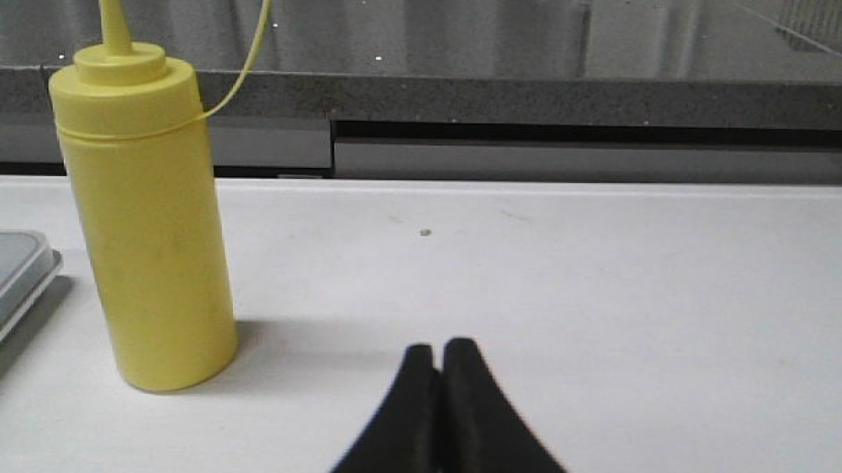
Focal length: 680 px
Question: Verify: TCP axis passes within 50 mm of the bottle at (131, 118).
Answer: No.

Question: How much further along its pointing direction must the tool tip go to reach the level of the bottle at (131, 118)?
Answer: 187 mm.

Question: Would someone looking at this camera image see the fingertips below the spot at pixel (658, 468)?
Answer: No.

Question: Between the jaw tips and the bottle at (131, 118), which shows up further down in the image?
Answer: The jaw tips.

